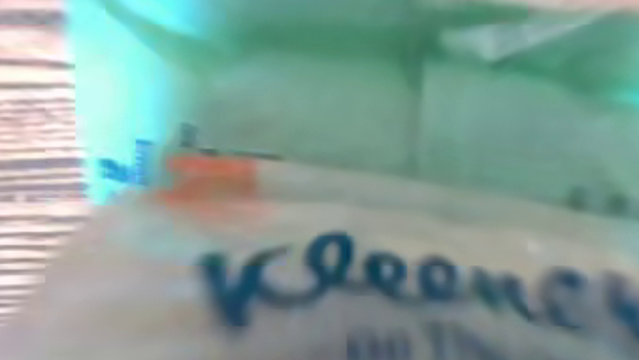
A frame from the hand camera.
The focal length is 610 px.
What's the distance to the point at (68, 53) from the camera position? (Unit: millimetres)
155
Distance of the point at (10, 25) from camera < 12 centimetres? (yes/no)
No.
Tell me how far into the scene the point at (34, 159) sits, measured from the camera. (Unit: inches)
6.5
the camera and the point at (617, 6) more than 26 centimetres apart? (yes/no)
No.
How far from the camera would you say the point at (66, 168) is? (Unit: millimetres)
166
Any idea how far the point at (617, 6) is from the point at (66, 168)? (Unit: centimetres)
14.1
